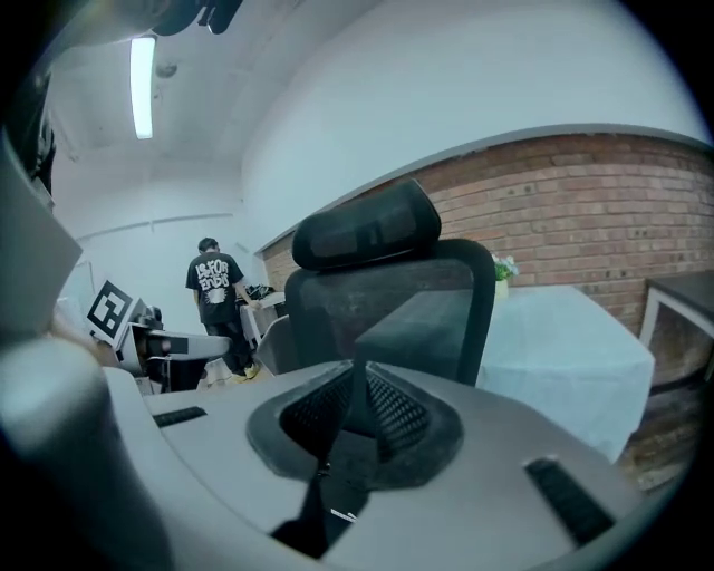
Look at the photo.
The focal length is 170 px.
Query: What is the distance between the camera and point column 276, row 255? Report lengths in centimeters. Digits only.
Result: 213.3
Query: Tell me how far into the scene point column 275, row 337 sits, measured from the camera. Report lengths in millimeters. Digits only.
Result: 687
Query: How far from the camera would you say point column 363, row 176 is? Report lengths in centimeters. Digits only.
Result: 87.8
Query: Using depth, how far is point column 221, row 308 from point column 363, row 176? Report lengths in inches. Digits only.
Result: 66.6
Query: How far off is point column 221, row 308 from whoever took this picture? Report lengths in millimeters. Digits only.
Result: 1376
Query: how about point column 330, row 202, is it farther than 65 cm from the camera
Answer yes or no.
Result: yes
